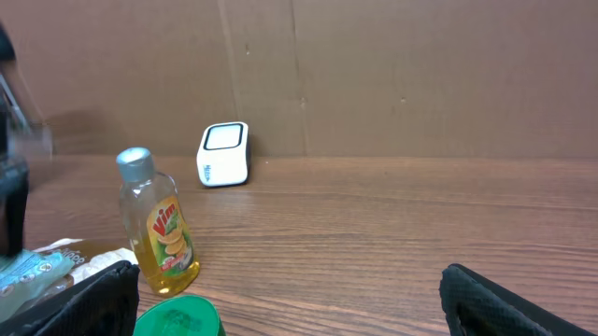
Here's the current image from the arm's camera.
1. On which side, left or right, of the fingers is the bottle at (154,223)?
left
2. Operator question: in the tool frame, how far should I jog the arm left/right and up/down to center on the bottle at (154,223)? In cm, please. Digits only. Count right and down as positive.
(-14.3, 10.6)
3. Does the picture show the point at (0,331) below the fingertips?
yes
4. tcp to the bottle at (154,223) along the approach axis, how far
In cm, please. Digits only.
17.9
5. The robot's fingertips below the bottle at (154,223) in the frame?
yes
